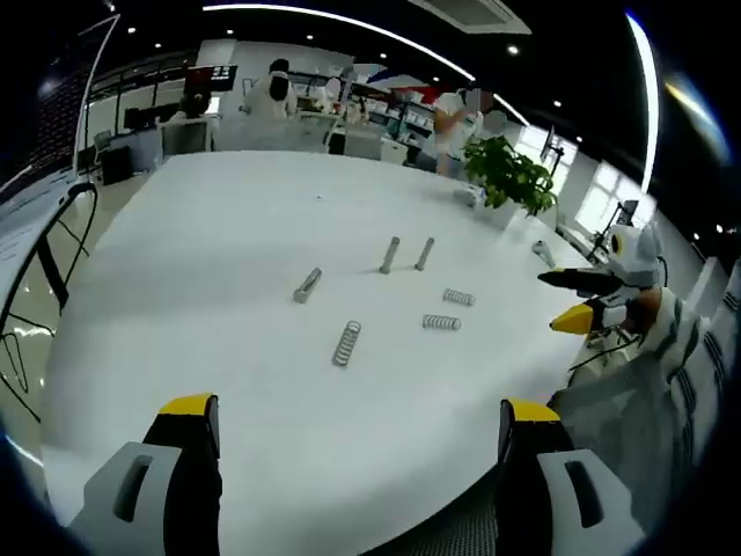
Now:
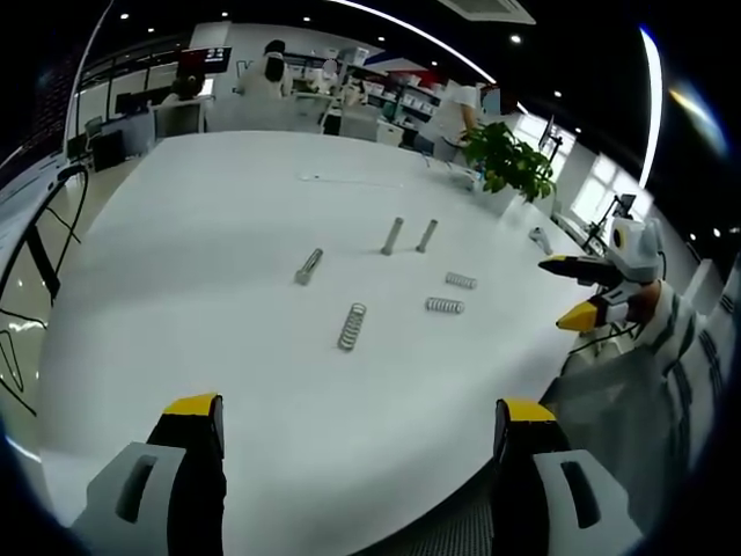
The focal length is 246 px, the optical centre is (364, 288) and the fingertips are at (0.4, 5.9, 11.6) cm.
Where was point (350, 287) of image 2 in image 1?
[347, 306]
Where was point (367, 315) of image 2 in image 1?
[361, 333]
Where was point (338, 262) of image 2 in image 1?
[337, 281]
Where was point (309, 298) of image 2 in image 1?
[307, 316]
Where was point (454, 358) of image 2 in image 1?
[449, 373]
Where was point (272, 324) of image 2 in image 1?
[270, 341]
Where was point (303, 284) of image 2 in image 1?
[301, 302]
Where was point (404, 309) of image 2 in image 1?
[401, 327]
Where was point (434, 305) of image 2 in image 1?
[431, 322]
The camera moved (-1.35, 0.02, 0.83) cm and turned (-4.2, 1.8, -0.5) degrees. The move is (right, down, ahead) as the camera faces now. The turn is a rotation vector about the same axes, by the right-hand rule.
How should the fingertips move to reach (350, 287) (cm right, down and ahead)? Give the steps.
In image 1: (347, 306)
Lens distortion: small
Without the rotation = (347, 306) rotated by (4.2, -1.8, 0.5) degrees = (339, 288)
Parallax in x = 339 - 350 = -11 px
Pixels from centre = 339 - 364 = -25 px
Depth = (focal length × move right - pixels from centre × move ahead) / parallax = (246 × (-1.35) - (-25) × 0.83) / (-11) = (-332.1 - (-20.75)) / (-11) = -311.35 / (-11) = 28.3 cm
Right of the camera = (x - centre x) × depth / focal length = (350 - 364) × 28.3 / 246 = -1.6 cm
Down from the camera = (y - centre y) × depth / focal length = (287 - 288) × 28.3 / 246 = -0.1 cm
Offset = (right, down, depth) - fingertips = (-1.6, -0.1, 28.3) - (0.4, 5.9, 11.6) = (-2.0, -6.0, 16.7) cm
Would closing now pinch that exact spot? no
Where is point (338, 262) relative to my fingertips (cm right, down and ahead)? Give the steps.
In image 1: (337, 281)
Lens distortion: small
Without the rotation = (337, 281) rotated by (4.2, -1.8, 0.5) degrees = (329, 263)
Parallax in x = 329 - 338 = -9 px, too small to triangulate
Estimated depth ≈ 31.8 cm
Right of the camera = (x - centre x) × depth / focal length = (338 - 364) × 31.8 / 246 = -3.4 cm
Down from the camera = (y - centre y) × depth / focal length = (262 - 288) × 31.8 / 246 = -3.4 cm
Offset = (right, down, depth) - fingertips = (-3.4, -3.4, 31.8) - (0.4, 5.9, 11.6) = (-3.8, -9.3, 20.2) cm
Would closing now pinch that exact spot? no
